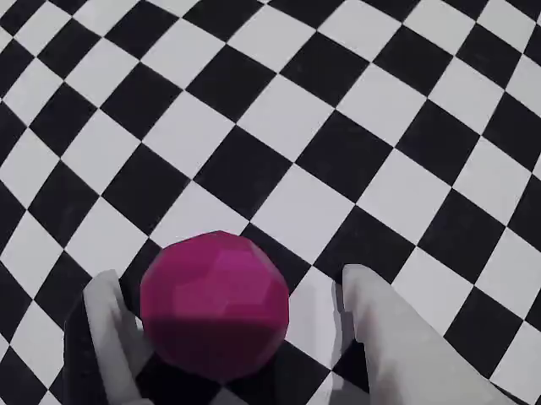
In the actual world, the pink ball seen at (214, 305) is how far from the checkered bench seen at (279, 110) in millimeters?
65 mm.
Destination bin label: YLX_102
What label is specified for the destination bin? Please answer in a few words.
YLX_102
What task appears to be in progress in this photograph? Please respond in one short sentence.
A gripper appears to be grasping or releasing a pink, faceted, ball-like object.
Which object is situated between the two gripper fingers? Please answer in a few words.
A pink, faceted, ball-like object
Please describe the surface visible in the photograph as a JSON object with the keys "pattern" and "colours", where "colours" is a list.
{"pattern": "checkered", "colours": ["black", "white"]}
